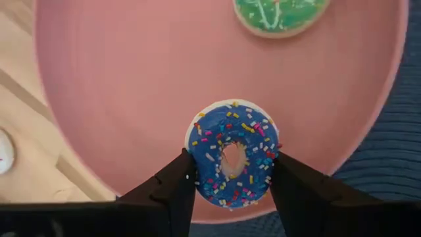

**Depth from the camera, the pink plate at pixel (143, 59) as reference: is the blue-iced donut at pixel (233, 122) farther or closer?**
Closer.

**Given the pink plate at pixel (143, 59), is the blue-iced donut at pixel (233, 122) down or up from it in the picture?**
Down.

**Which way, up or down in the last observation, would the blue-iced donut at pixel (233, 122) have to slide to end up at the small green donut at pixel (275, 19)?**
Up.

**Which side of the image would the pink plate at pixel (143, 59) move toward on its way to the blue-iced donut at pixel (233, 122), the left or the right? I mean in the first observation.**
Right.

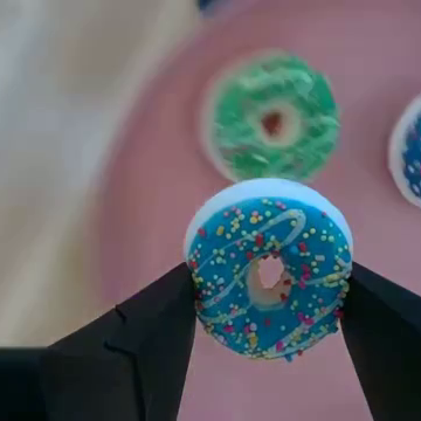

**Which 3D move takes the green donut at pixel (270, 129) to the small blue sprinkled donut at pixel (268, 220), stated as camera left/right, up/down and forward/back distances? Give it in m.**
0.00 metres to the left, 0.03 metres down, 0.05 metres back.

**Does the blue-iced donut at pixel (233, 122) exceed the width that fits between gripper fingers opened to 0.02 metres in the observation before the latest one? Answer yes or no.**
Yes.

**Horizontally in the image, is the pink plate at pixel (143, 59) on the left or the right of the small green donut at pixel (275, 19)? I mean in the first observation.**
Left.

